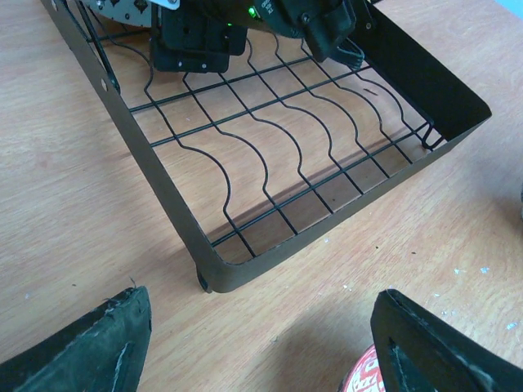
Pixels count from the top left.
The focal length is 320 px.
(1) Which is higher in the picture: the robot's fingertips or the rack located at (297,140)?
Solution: the rack located at (297,140)
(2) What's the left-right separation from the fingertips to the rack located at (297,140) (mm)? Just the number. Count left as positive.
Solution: -32
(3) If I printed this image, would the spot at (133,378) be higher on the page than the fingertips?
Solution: no
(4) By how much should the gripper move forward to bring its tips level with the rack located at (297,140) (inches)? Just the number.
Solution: 8.9
